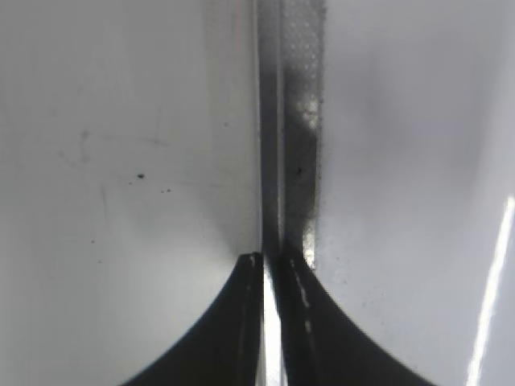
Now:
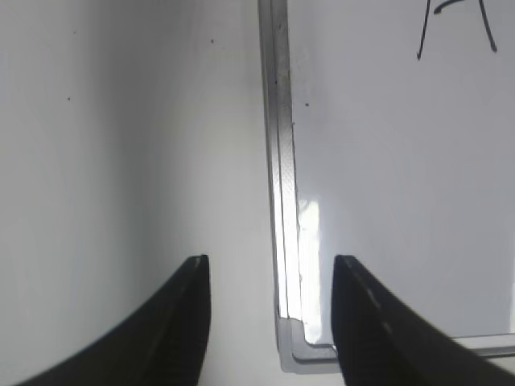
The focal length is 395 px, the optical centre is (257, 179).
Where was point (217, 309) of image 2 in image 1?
out of view
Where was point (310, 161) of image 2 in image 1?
out of view
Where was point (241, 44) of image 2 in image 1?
[209, 198]
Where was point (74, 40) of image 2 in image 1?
out of view
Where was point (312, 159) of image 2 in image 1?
out of view
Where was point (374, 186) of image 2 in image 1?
out of view
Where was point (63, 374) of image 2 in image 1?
on the gripper
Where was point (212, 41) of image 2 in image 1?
[142, 191]
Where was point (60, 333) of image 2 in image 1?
out of view
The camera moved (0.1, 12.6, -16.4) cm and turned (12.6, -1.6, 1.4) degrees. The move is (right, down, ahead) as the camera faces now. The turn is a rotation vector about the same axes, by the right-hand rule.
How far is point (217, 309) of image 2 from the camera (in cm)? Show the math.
Same point in image 1: out of view, so can't triangulate
Estimated depth ≈ 30.9 cm
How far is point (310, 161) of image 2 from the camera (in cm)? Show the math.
Same point in image 1: out of view, so can't triangulate
Estimated depth ≈ 29.0 cm
